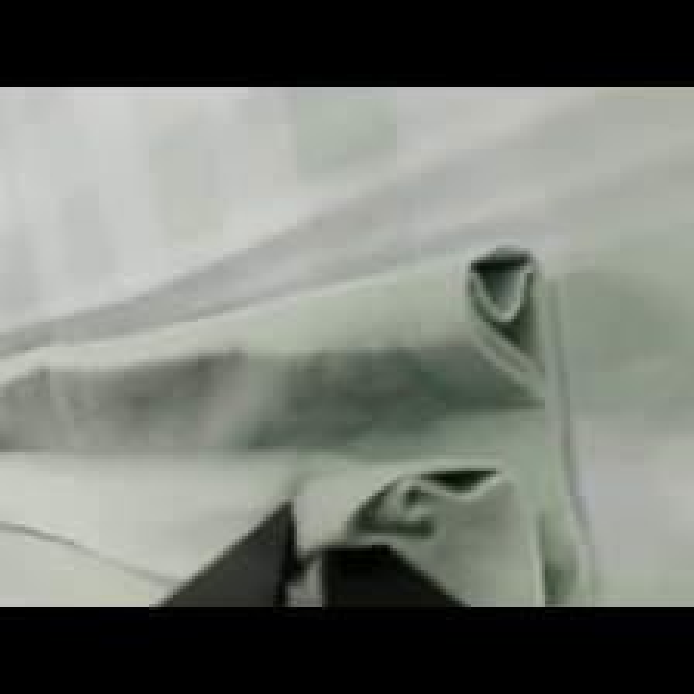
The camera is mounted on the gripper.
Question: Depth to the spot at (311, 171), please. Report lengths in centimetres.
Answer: approx. 23.0 cm

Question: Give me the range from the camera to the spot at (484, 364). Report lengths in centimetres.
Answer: approx. 19.4 cm

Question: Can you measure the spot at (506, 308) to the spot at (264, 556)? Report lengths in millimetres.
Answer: approx. 93 mm

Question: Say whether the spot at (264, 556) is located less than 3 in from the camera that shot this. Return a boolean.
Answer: false

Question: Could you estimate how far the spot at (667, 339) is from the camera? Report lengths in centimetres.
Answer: approx. 16.8 cm

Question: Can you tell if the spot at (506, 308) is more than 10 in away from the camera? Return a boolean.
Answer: false

